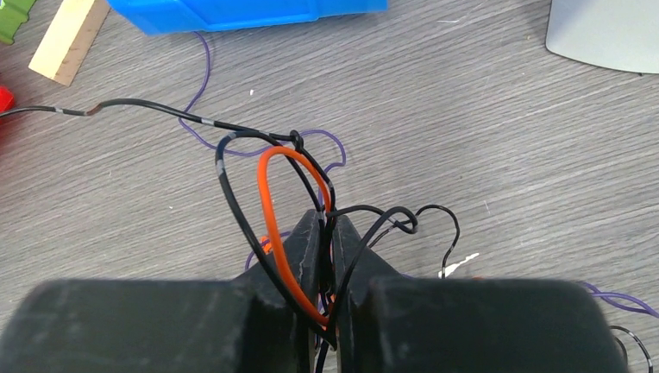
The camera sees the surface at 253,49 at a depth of 25 centimetres.
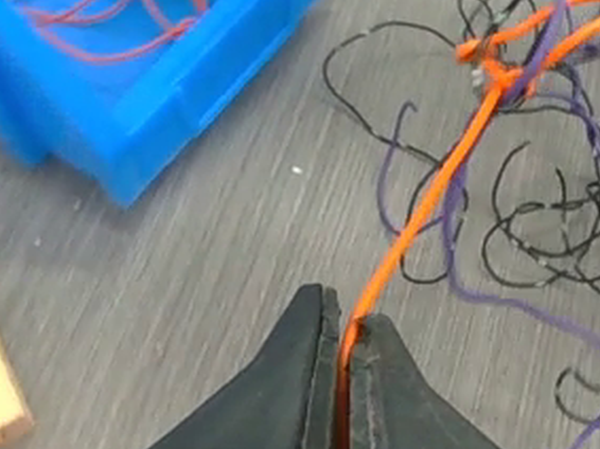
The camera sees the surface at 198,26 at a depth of 36 centimetres.
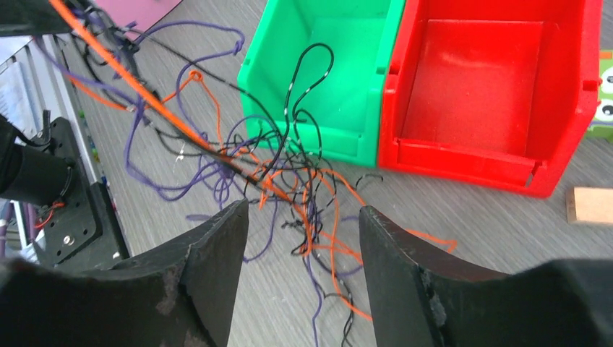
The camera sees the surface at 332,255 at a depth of 27 centimetres.
